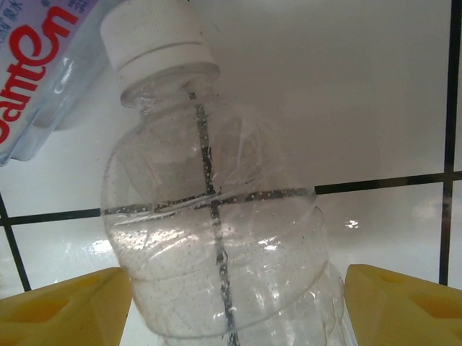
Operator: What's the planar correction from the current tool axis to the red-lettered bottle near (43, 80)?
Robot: 0.058 metres left, then 0.060 metres up
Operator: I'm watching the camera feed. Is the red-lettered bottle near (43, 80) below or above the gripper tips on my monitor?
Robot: above
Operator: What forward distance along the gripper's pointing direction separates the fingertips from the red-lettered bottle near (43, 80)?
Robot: 0.020 metres
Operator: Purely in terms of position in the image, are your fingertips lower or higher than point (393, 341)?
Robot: higher
